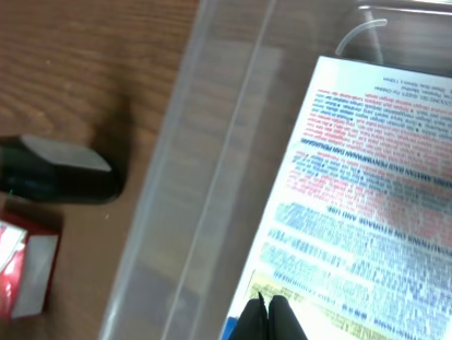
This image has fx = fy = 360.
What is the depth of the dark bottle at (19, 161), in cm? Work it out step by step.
Real size ~ 3.8 cm
Endpoints: (15, 195), (24, 135)
Apparent size = sqrt((24 - 15)**2 + (195 - 135)**2) = 61 px
Depth = focal length * real size / apparent size = 360 * 3.8 / 61 = 22.4 cm
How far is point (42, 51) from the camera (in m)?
0.318
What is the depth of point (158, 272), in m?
0.245
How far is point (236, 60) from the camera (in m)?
0.231
